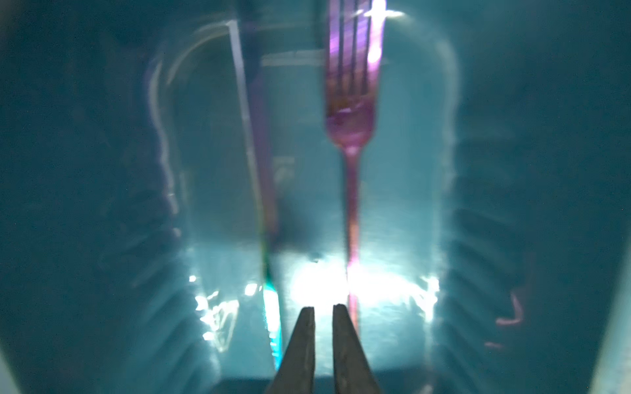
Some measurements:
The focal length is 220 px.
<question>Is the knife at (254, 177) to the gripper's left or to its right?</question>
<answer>left</answer>
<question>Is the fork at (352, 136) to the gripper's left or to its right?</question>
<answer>right</answer>
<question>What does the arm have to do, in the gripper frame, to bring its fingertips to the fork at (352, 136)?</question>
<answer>right by 17 mm / up by 63 mm / forward by 44 mm</answer>
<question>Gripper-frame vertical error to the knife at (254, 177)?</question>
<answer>up by 45 mm</answer>
